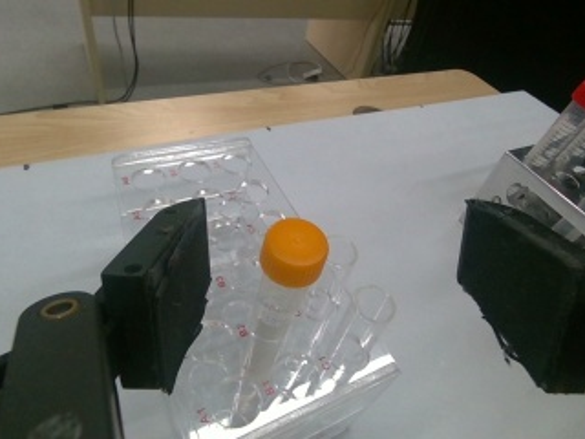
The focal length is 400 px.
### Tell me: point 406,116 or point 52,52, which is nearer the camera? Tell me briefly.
point 406,116

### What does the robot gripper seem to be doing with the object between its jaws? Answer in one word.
Grasping

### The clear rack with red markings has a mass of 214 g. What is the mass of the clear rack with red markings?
214 g

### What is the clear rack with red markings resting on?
The clear rack is on the white surface of the table.

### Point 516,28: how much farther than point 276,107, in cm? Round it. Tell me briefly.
About 66 cm further away.

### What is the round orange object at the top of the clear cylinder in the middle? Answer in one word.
Cap

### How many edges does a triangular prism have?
Nine edges

